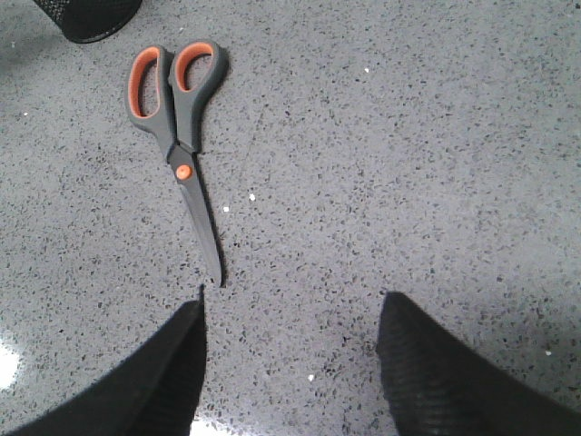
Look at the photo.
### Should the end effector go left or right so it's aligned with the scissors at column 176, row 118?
Left

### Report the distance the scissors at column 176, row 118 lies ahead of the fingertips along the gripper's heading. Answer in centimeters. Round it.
21 cm

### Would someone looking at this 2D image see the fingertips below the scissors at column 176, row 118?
Yes

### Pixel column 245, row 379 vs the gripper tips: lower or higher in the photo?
Lower

